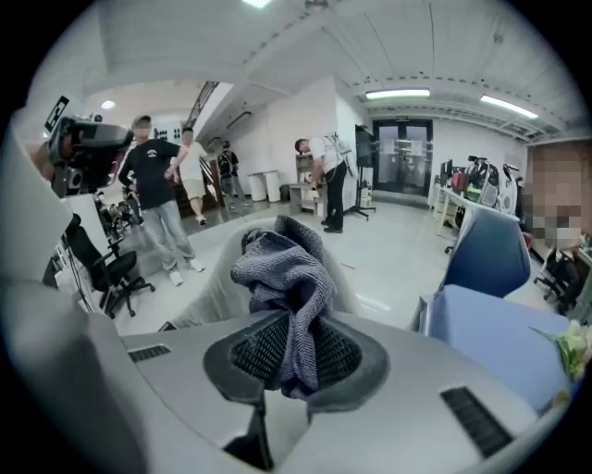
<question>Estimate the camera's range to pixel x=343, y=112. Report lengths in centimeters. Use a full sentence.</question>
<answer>Pixel x=343, y=112 sits 220.8 centimeters from the camera.</answer>
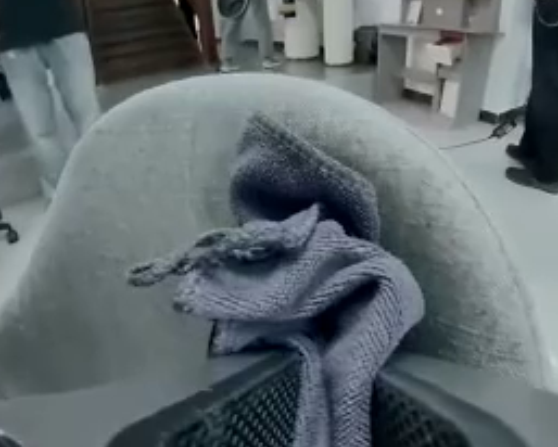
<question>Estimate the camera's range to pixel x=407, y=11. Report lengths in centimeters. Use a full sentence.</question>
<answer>Pixel x=407, y=11 sits 249.4 centimeters from the camera.</answer>
